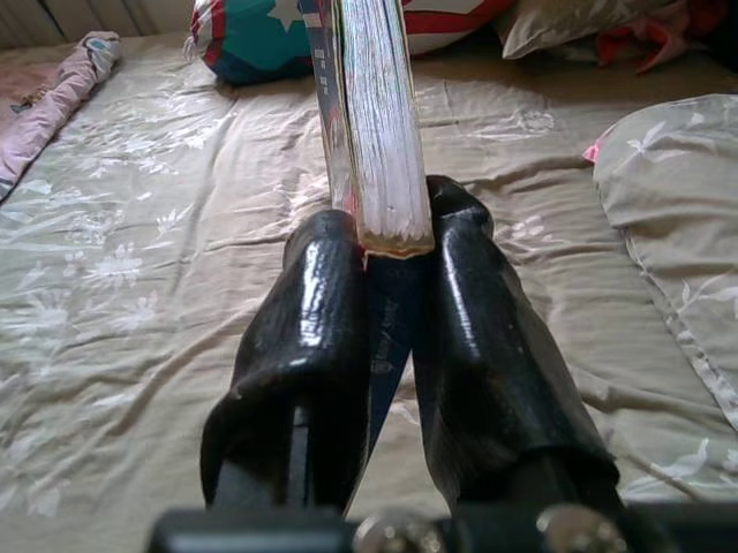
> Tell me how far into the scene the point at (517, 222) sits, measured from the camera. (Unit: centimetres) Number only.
60.8
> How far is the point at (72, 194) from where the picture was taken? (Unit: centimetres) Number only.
77.5
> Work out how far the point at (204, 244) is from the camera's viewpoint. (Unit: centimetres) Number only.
64.4
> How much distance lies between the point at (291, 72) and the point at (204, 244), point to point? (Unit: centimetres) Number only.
51.5
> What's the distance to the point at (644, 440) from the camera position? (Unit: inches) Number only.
15.2
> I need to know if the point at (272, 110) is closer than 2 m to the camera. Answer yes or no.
Yes
